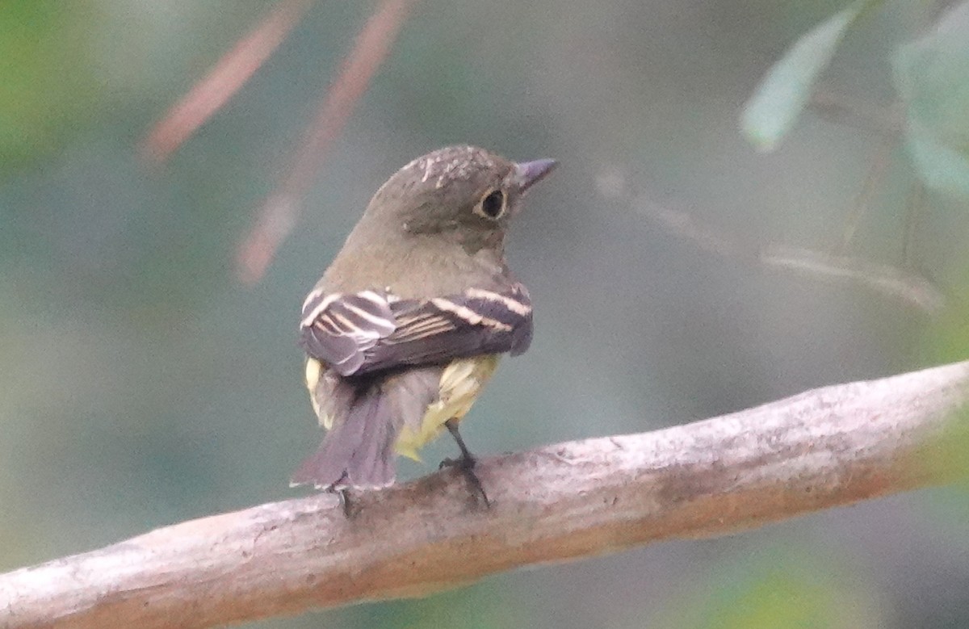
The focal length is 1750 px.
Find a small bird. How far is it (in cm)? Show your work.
Location: (413, 315)
Endpoints: (341, 492), (484, 153)
Apparent size = sqrt((484 - 341)^2 + (492 - 153)^2) = 368 px
True size: about 7.8 cm
Depth = focal length * true size / apparent size = 1750 * 7.8 / 368 = 37.1 cm
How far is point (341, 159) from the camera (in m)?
0.47
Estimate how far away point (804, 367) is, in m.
0.48
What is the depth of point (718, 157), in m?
0.48
